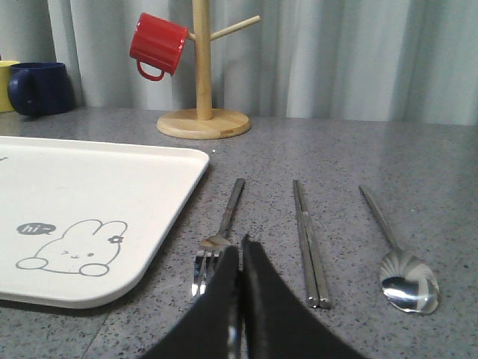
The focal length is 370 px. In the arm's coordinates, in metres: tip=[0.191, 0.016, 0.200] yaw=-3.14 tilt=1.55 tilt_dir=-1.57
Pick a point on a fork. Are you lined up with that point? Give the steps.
Fork: at (211, 246)
Where the gripper would land if lowered vertically: below the picture
Error right in the picture ≈ -0.022 m
Error up in the picture ≈ 0.127 m
Picture right, in the arm's axes = (cos(yaw), sin(yaw)) = (cos(-3.14), sin(-3.14)) = (-1.000, -0.002)
Picture up, in the arm's axes = (-sin(yaw), cos(yaw)) = (0.002, -1.000)
Move = error right · picture right + error up · picture up = -0.022 · (-1.000, -0.002) + 0.127 · (0.002, -1.000) = (0.022, -0.127) m
New position = tip + move = (0.191, 0.016) + (0.022, -0.127) = (0.213, -0.111) m
Length of the move = √(0.022² + (-0.127)²) = 0.129 m
Lined up (within 0.02 m)? 0.129 ≥ 0.02, so no
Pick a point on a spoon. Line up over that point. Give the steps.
Spoon: at (411, 288)
Where the gripper would land if lowered vertically: below the picture
Error right in the picture ≈ 0.108 m
Error up in the picture ≈ 0.099 m
Picture right, in the arm's axes = (cos(yaw), sin(yaw)) = (cos(-3.14), sin(-3.14)) = (-1.000, -0.002)
Picture up, in the arm's axes = (-sin(yaw), cos(yaw)) = (0.002, -1.000)
Move = error right · picture right + error up · picture up = 0.108 · (-1.000, -0.002) + 0.099 · (0.002, -1.000) = (-0.108, -0.099) m
New position = tip + move = (0.191, 0.016) + (-0.108, -0.099) = (0.083, -0.083) m
Length of the move = √((-0.108)² + (-0.099)²) = 0.147 m
Lined up already (within 0.02 m)? 0.147 ≥ 0.02, so no
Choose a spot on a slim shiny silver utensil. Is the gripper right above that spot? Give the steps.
Slim shiny silver utensil: at (316, 284)
Where the gripper would land if lowered vertically: below the picture
Error right in the picture ≈ 0.049 m
Error up in the picture ≈ 0.105 m
Picture right, in the arm's axes = (cos(yaw), sin(yaw)) = (cos(-3.14), sin(-3.14)) = (-1.000, -0.002)
Picture up, in the arm's axes = (-sin(yaw), cos(yaw)) = (0.002, -1.000)
Move = error right · picture right + error up · picture up = 0.049 · (-1.000, -0.002) + 0.105 · (0.002, -1.000) = (-0.049, -0.105) m
New position = tip + move = (0.191, 0.016) + (-0.049, -0.105) = (0.142, -0.089) m
Length of the move = √((-0.049)² + (-0.105)²) = 0.116 m
Lined up (within 0.02 m)? 0.116 ≥ 0.02, so no
